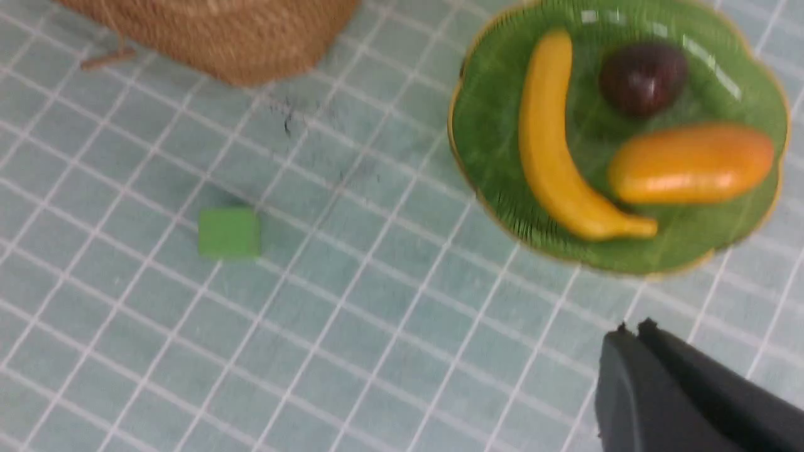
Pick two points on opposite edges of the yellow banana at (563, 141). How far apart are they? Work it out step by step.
True span ≈ 14.5 cm
Edge pixels: (529, 67), (608, 238)
Apparent span = √((608 − 529)² + (238 − 67)²) = 188 px
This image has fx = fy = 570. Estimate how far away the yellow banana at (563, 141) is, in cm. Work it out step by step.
Depth = focal length × true span / apparent span = 570 × 14.5 / 188 = 44.0 cm
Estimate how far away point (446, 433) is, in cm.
41.0
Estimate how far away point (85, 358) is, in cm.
42.2
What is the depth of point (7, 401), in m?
0.416
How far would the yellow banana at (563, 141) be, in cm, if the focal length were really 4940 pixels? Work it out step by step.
Depth = focal length × true span / apparent span = 4940 × 14.5 / 188 = 381.0 cm
